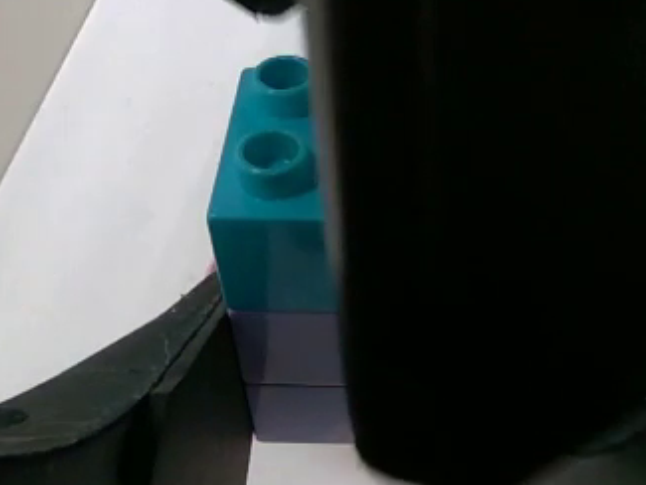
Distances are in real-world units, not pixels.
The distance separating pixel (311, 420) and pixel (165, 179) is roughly 40.1 centimetres.
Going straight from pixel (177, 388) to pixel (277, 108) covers 3.9 centimetres.
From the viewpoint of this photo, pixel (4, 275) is 56.1 centimetres away.
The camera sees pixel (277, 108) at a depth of 10.5 centimetres.
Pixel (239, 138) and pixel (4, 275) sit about 50.4 centimetres from each other.
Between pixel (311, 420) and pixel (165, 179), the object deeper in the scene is pixel (165, 179).
